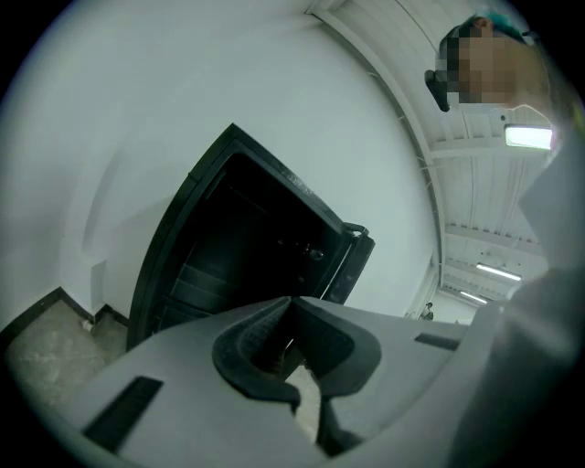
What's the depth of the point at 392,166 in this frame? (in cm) 98.1 cm.
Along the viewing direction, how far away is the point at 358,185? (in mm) 821 mm.
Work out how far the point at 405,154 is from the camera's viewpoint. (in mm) 1087 mm.
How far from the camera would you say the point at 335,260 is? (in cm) 33.4 cm.
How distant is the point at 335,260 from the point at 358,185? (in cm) 69.7 cm.
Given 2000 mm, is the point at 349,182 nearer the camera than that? Yes.
